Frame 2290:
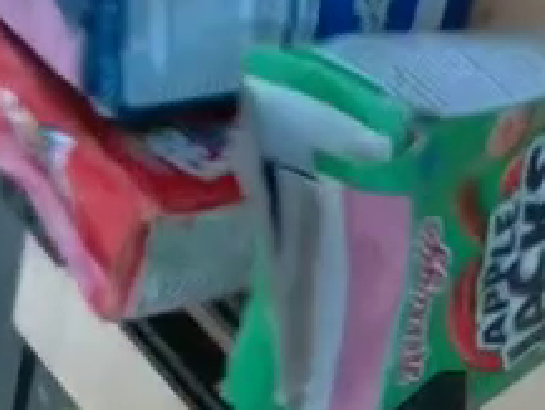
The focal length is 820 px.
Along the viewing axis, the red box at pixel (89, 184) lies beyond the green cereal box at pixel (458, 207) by 60 mm.
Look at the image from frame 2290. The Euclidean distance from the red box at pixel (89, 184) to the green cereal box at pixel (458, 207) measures 94 mm.
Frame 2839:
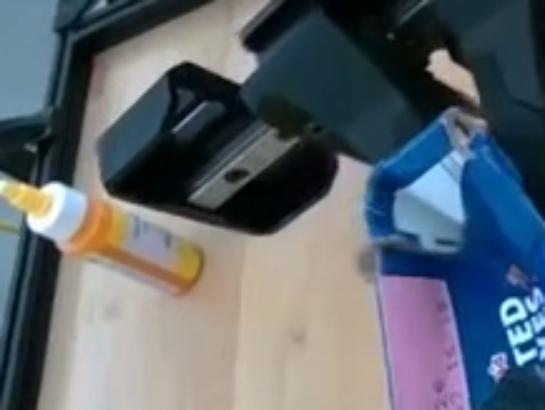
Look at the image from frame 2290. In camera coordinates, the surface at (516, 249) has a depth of 161 mm.
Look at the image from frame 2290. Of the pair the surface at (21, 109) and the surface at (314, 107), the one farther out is the surface at (21, 109).
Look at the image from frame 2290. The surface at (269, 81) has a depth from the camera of 142 mm.
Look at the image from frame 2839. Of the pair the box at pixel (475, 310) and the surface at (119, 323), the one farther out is the surface at (119, 323).
